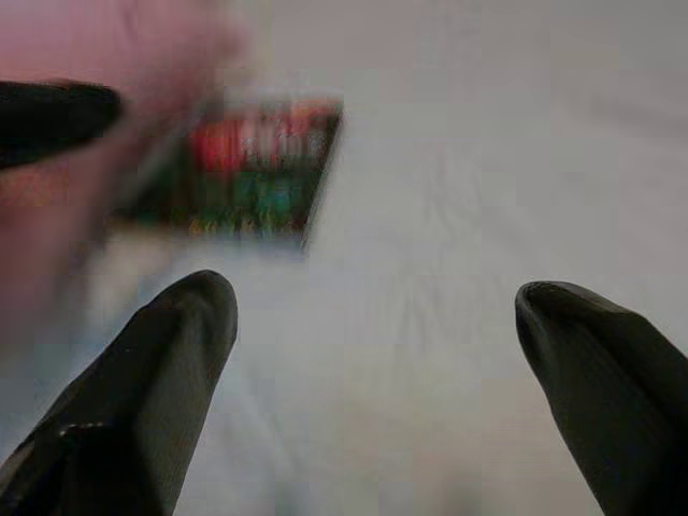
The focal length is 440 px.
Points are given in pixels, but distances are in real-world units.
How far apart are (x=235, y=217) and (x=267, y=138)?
4.04 inches

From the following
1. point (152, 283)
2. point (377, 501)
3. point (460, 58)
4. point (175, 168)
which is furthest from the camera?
point (460, 58)

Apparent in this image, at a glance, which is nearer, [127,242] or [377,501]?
[377,501]

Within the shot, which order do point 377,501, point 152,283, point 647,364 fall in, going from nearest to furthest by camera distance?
point 647,364
point 377,501
point 152,283

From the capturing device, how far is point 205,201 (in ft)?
1.057

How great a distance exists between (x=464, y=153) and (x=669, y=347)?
12.89 inches

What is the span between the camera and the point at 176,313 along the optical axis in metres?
0.076

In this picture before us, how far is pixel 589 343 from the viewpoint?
0.073m

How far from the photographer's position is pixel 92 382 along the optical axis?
2.42 inches

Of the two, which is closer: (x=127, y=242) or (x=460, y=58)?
(x=127, y=242)

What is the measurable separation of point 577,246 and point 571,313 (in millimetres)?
246

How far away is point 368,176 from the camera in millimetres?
354

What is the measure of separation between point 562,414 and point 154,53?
358mm

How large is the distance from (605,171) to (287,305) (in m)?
0.277

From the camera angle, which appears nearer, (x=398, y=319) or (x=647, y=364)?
(x=647, y=364)

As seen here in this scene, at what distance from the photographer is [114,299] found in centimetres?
27.0

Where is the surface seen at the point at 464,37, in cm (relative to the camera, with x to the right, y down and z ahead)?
(15.5, -28.1, 55.8)

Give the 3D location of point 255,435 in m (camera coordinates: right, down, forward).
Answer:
(-0.047, 0.094, 0.230)

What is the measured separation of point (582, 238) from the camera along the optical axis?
11.88 inches

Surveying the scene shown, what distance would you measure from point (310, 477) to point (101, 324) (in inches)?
5.95

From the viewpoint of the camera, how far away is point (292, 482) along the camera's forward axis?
221 mm

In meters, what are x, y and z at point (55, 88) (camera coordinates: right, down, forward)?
(-0.112, -0.065, 0.169)

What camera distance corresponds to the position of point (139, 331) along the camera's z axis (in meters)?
0.072
